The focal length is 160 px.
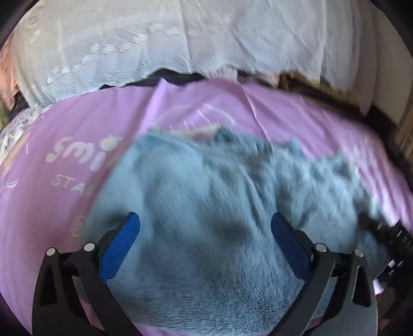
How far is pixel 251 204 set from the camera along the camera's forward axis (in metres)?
0.138

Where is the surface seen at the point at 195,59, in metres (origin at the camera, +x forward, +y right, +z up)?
(0.424, -0.027, 0.359)

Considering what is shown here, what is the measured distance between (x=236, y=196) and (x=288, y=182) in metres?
0.058

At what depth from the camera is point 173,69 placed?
451 millimetres

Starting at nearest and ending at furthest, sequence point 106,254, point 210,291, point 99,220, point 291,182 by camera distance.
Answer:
point 106,254 < point 210,291 < point 99,220 < point 291,182

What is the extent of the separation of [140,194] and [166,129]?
0.170 meters

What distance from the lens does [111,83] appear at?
0.447 m

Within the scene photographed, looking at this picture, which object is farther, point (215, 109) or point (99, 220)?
point (215, 109)

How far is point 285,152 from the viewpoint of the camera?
20.3cm

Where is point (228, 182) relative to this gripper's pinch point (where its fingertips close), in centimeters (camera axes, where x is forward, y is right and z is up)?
(2.4, 2.4, 2.3)

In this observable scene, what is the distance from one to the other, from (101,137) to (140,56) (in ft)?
1.182

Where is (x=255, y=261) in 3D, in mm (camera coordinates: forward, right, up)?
(104, 39, -69)

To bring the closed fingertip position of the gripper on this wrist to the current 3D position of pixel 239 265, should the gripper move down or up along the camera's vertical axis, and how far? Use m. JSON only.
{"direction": "down", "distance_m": 0.035}

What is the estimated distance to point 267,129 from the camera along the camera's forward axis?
0.295 m

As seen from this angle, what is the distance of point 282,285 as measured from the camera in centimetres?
9.4

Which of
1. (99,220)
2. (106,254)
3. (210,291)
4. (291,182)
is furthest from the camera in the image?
(291,182)

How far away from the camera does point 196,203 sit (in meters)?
0.140

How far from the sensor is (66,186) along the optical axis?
0.518 ft

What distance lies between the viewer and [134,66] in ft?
1.386

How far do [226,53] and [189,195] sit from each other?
471 mm

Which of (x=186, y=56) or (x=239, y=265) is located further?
(x=186, y=56)

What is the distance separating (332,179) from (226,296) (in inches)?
7.27

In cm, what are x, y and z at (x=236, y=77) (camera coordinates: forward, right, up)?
(46.3, 10.5, 30.9)

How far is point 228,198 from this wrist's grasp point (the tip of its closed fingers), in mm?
27

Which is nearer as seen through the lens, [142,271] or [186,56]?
[142,271]

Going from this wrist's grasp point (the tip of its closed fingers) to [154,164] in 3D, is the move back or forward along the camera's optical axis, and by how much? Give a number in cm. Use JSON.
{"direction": "forward", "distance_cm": 3.0}

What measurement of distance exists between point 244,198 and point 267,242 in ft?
0.152
